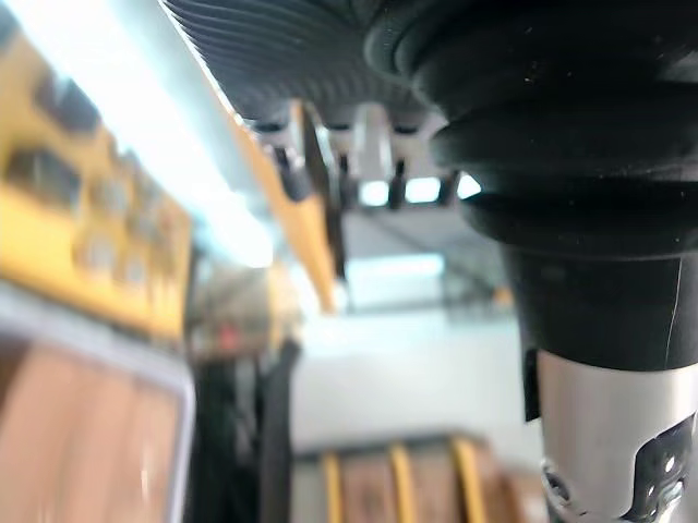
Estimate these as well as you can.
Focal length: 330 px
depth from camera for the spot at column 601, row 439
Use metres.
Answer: 0.064m
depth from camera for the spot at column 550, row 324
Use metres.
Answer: 0.064m
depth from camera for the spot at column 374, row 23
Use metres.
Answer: 0.063m
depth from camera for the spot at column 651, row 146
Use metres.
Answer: 0.043m
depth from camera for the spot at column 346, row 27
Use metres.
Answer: 0.067m
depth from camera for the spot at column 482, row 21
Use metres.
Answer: 0.050m
